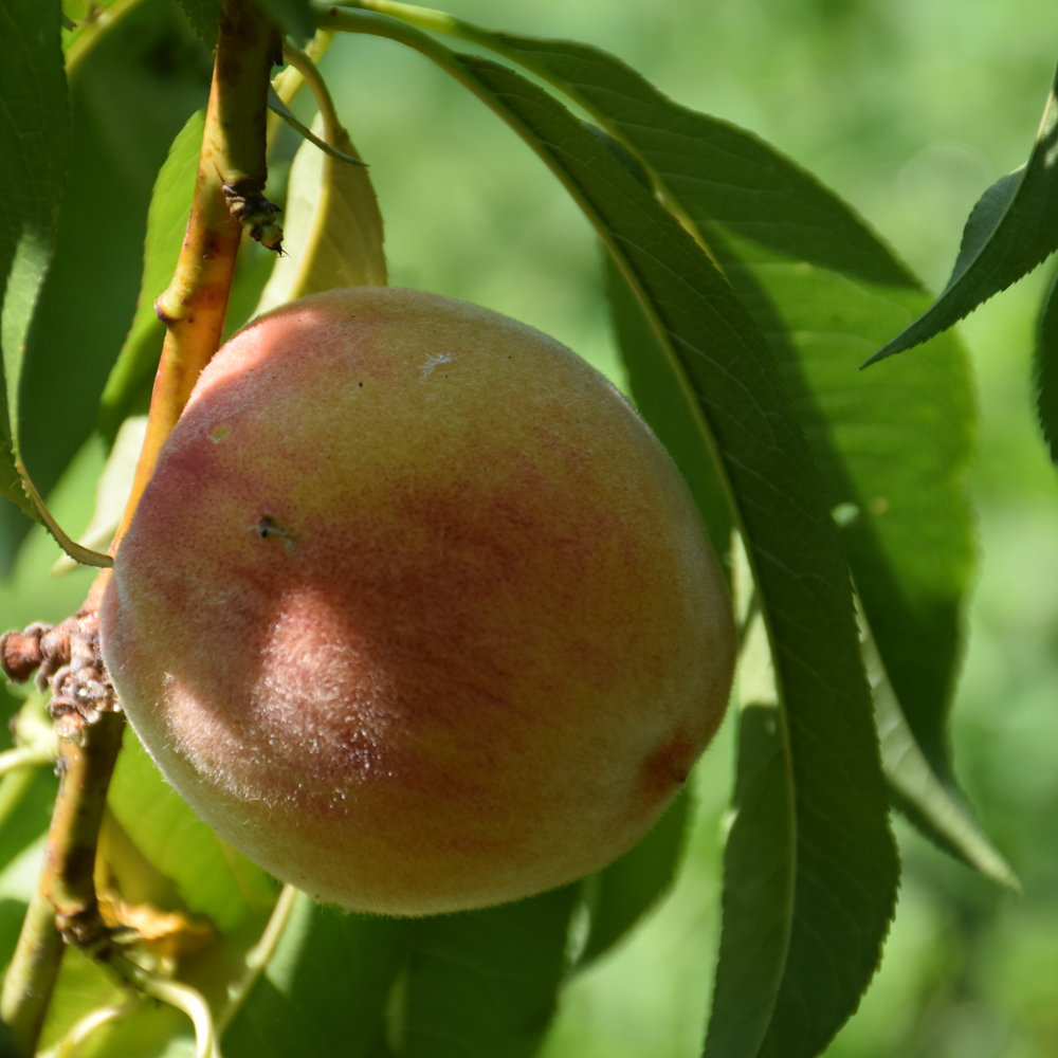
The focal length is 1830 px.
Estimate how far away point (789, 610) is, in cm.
19.3
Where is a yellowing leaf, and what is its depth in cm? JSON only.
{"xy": [327, 226], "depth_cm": 21.4}
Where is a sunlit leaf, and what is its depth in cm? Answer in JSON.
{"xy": [820, 360], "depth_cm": 22.1}
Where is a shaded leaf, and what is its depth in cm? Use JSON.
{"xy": [769, 537], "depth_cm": 19.2}
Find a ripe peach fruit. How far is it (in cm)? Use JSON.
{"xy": [415, 605], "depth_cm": 16.2}
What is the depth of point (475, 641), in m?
0.162
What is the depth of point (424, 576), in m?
0.162
